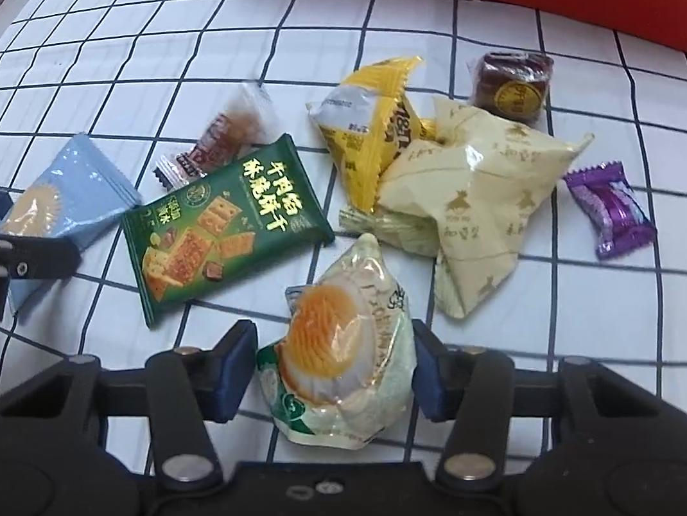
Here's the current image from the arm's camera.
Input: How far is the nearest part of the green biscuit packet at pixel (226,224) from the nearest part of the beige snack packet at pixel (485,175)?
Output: 2 centimetres.
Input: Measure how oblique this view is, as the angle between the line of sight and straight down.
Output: 22°.
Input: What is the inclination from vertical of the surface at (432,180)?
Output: 64°.
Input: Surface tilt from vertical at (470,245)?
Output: 43°.
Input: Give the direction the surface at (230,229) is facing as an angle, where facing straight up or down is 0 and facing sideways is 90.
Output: 5°.
